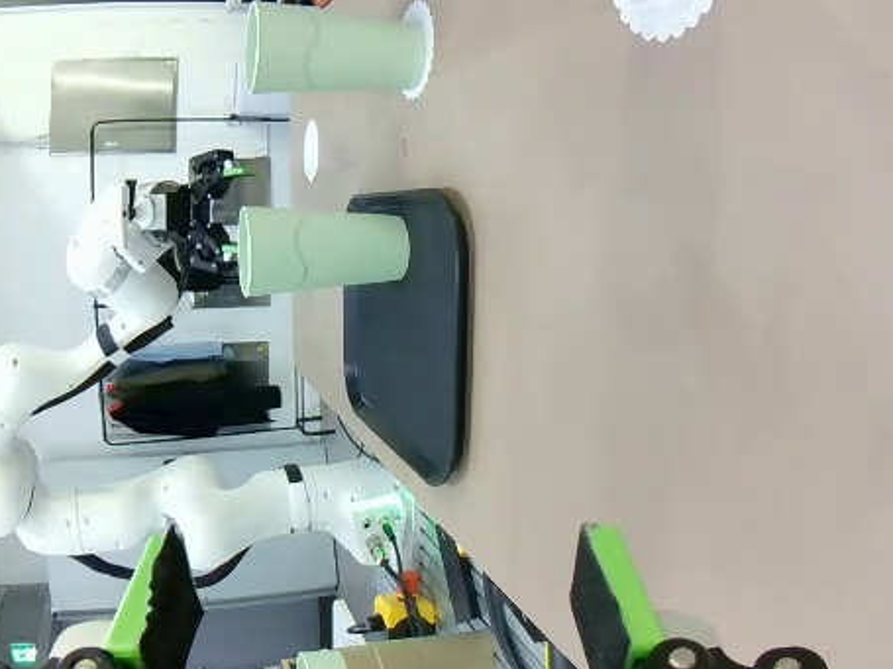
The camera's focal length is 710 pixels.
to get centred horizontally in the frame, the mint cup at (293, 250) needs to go right.
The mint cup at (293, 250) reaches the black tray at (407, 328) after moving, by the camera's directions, 11 cm to the right, 7 cm down and 6 cm forward.
